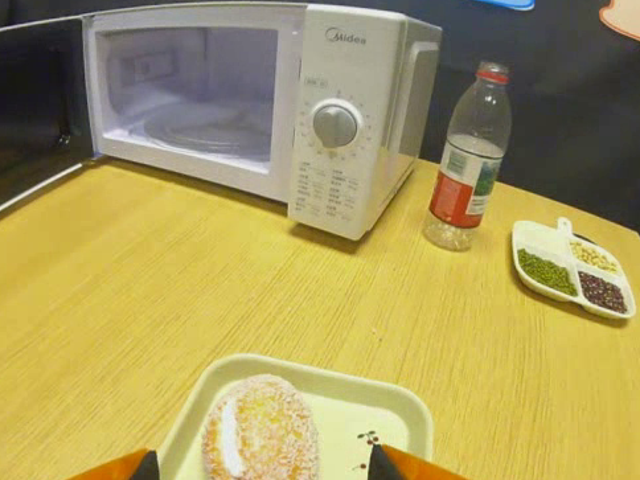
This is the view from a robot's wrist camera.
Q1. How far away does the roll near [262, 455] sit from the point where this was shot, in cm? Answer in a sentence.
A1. The estimated depth of the roll near [262, 455] from the camera is 17.2 cm.

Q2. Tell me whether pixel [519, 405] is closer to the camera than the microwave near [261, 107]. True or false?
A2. True.

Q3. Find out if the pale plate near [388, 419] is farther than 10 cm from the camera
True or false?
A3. True.

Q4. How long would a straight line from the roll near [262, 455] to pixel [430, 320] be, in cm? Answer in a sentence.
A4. The segment joining the roll near [262, 455] and pixel [430, 320] has a length of 21.7 cm.

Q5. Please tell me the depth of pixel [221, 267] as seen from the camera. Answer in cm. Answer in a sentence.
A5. In camera coordinates, pixel [221, 267] has a depth of 37.6 cm.

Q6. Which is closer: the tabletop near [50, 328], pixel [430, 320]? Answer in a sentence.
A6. Of the tabletop near [50, 328] and pixel [430, 320], the lower depth value goes to the tabletop near [50, 328].

